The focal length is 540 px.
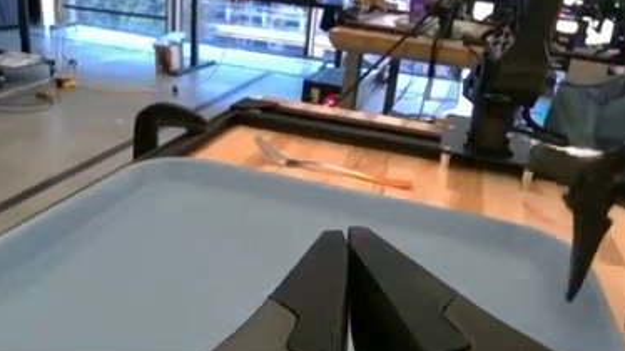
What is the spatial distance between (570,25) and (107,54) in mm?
3354

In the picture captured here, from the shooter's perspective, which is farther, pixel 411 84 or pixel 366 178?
pixel 411 84

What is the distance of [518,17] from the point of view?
64.3cm

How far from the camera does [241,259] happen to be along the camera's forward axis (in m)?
0.47

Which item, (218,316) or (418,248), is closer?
(218,316)

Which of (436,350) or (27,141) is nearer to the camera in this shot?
(436,350)

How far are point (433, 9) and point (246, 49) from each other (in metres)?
2.61

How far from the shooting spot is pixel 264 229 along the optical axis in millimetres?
518

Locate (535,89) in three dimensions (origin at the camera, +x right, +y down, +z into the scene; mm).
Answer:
(281, -109, 688)

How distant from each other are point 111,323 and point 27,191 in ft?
6.70

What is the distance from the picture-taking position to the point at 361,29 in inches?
78.56

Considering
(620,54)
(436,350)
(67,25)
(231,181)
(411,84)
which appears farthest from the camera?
(67,25)

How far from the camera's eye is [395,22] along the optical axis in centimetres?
215.2

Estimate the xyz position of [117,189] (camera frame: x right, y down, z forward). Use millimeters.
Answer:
(-195, 14, 536)

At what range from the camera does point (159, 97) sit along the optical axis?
10.989ft

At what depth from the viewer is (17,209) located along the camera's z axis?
199.6 cm

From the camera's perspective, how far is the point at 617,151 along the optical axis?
0.39 meters

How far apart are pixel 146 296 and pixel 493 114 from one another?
1.703 feet

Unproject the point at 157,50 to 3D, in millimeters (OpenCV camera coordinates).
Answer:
(-1095, -882, 3762)

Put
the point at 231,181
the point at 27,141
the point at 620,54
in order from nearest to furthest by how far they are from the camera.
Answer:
the point at 231,181 → the point at 620,54 → the point at 27,141

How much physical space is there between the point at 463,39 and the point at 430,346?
1844 millimetres

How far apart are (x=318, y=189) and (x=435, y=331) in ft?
1.65

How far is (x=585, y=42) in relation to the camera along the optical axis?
2113 millimetres
